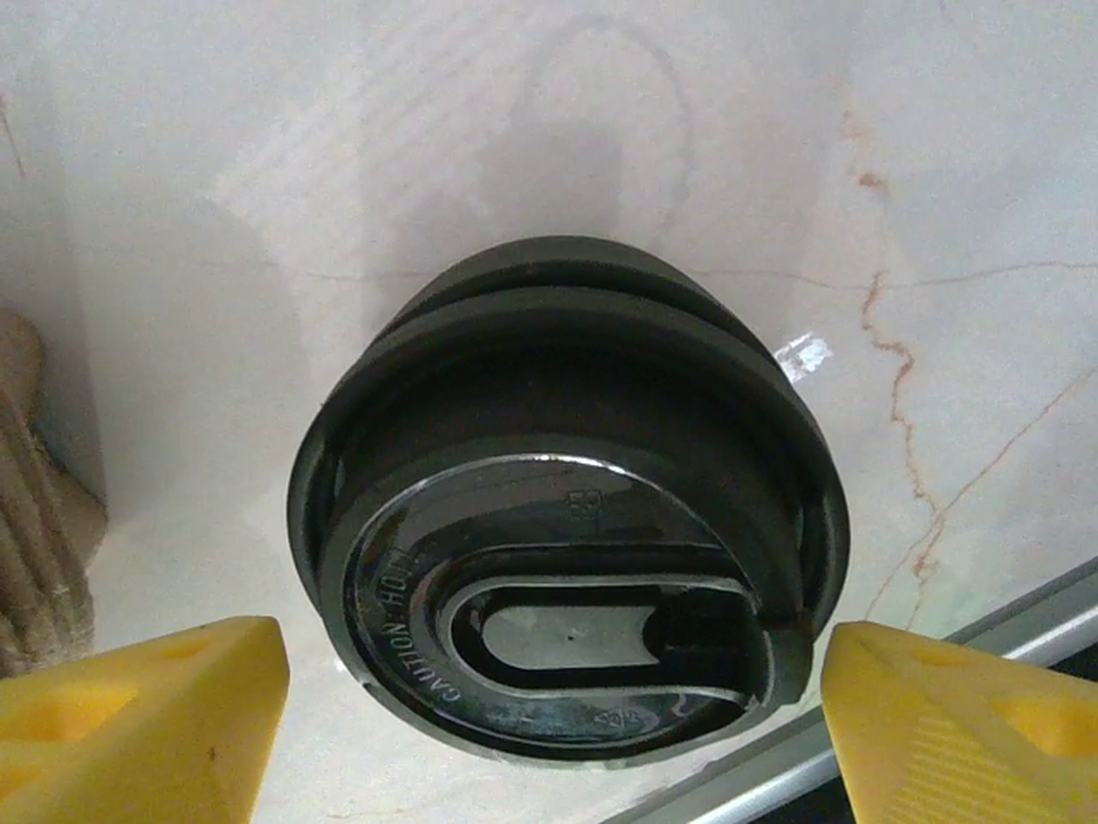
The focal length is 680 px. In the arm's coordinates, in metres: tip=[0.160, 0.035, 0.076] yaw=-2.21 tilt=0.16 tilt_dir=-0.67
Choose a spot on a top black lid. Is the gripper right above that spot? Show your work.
Top black lid: pixel (567, 567)
Going straight down, the gripper lands at: (555, 636)
Error right in the picture ≈ 0.002 m
Error up in the picture ≈ 0.013 m
Picture right, in the arm's axes = (cos(yaw), sin(yaw)) = (cos(-2.21), sin(-2.21)) = (-0.597, -0.803)
Picture up, in the arm's axes = (-sin(yaw), cos(yaw)) = (0.803, -0.597)
Move = error right × picture right + error up × picture up = 0.002 × (-0.597, -0.803) + 0.013 × (0.803, -0.597) = (0.009, -0.009) m
Goal = tip + move = (0.160, 0.035) + (0.009, -0.009) = (0.169, 0.026) m
Distance to move = √(0.009² + (-0.009)²) = 0.013 m
Lined up (within 0.02 m)? 0.013 < 0.02, so yes
